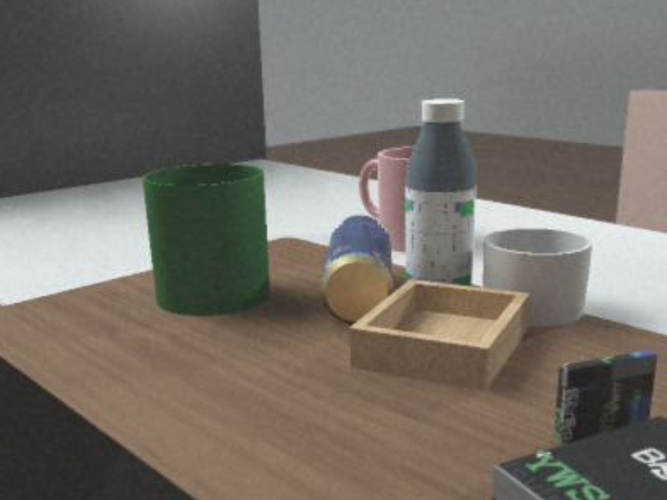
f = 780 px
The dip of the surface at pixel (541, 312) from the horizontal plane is 86 deg.
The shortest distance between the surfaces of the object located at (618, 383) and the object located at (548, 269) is 14.3 centimetres.
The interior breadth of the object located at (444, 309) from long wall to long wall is 7.4 centimetres.
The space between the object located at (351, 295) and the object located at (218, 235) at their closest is 4.7 centimetres.
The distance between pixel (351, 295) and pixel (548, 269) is 13.8 centimetres.
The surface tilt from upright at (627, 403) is 0 deg.
